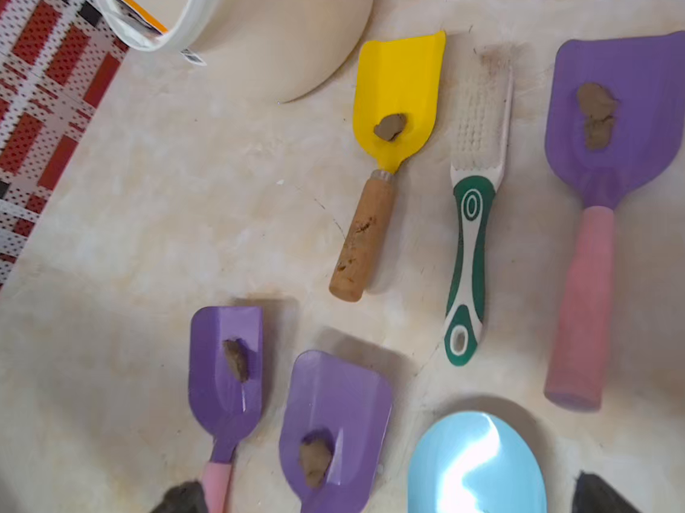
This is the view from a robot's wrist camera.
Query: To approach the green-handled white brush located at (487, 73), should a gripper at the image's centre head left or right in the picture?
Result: right
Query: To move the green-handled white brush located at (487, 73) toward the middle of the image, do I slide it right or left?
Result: left
